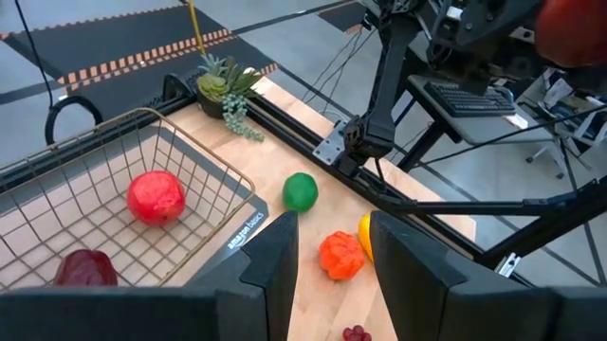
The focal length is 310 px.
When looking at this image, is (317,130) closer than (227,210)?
No

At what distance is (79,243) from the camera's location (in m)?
0.417

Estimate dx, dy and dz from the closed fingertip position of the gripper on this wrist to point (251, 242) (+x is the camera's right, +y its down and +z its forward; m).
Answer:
(-0.024, -0.001, -0.030)

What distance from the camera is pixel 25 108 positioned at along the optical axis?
57.73 inches

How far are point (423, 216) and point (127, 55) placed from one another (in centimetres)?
206.1

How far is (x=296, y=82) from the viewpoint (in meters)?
2.531

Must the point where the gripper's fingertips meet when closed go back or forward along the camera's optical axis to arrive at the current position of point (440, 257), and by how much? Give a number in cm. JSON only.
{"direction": "back", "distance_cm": 3.9}

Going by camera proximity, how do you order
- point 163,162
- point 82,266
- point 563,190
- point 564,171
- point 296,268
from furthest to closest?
point 564,171, point 563,190, point 163,162, point 82,266, point 296,268

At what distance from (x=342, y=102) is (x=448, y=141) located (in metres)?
1.050

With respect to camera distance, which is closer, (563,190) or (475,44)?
(475,44)

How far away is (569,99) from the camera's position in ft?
11.356

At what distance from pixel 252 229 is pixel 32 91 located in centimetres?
172.5

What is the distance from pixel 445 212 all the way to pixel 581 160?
4.252 m

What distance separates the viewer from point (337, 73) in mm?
2902

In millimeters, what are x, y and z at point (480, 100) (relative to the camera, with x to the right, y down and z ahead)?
(651, -270, 1137)

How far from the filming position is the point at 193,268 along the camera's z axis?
45.5cm

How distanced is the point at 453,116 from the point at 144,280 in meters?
0.991

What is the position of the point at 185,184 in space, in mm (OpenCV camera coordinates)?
(-213, 19, 541)

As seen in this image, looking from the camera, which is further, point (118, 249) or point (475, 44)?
point (118, 249)

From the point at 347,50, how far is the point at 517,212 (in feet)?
10.242

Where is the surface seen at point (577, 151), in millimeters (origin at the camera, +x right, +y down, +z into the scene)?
(3201, -262, 3583)

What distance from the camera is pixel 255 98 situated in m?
0.735

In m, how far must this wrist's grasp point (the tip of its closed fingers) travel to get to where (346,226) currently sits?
0.524

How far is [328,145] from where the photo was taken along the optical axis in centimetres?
73.3

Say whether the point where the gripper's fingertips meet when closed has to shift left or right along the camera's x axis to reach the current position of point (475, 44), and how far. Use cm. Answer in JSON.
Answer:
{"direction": "right", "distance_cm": 14.6}

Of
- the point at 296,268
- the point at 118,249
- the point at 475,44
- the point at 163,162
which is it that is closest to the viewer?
the point at 296,268

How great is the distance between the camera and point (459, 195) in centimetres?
241.2
